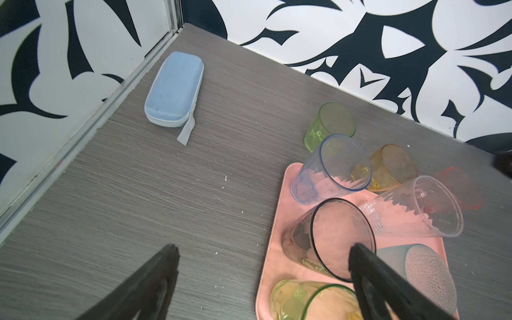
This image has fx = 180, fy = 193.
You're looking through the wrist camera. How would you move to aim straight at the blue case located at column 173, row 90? 0.172 m to the left / 0.033 m up
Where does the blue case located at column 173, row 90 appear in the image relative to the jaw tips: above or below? Above
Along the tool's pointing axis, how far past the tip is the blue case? Approximately 0.308 m
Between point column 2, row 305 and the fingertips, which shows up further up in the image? The fingertips
